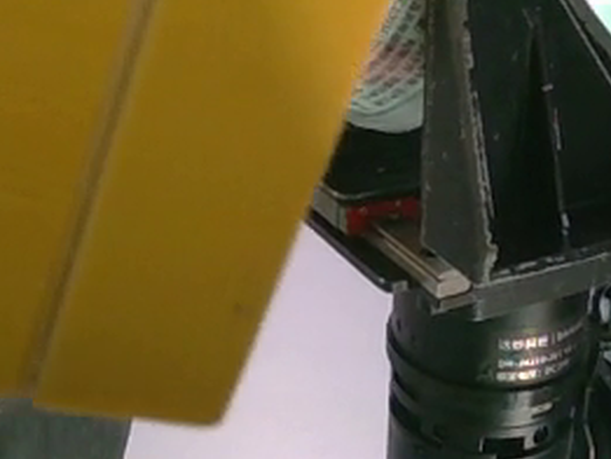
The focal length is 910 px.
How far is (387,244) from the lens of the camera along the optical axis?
225 mm

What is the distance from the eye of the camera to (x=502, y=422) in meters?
0.251

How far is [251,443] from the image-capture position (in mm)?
838

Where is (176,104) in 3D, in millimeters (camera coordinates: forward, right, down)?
(49, -7, -7)

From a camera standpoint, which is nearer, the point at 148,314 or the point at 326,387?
the point at 148,314

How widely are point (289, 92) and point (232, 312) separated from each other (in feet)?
0.048

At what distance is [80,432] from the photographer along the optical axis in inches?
4.83

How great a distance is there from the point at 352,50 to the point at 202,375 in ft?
0.075

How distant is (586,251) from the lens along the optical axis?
0.625ft

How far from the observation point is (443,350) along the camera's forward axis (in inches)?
9.73

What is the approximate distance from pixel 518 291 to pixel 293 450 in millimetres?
668

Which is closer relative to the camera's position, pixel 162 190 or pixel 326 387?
pixel 162 190

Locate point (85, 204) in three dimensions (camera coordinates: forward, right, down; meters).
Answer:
(0.051, -0.012, -0.001)

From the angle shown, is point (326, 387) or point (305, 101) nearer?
point (305, 101)

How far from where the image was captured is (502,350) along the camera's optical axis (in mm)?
241

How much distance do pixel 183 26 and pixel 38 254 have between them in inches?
0.60

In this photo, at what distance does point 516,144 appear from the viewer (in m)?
0.192

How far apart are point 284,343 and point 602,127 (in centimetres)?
66.7

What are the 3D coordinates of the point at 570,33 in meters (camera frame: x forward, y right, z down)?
(0.188, 0.056, -0.042)

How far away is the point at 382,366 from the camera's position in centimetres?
88.7
